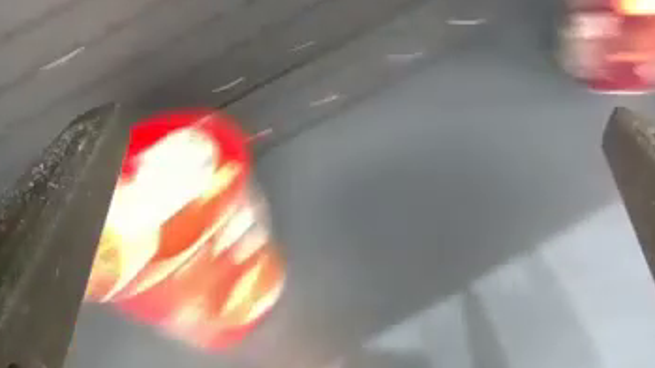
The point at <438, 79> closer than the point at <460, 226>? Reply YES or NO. NO.
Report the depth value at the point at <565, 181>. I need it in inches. 14.1 inches.
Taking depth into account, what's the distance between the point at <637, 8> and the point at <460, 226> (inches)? 6.0 inches.
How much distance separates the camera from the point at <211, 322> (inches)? 12.7 inches.
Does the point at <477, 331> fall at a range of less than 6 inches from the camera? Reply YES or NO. NO.
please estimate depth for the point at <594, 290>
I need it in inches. 12.5 inches.
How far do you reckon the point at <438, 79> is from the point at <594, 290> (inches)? 7.0 inches.
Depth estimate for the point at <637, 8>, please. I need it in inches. 13.0 inches.
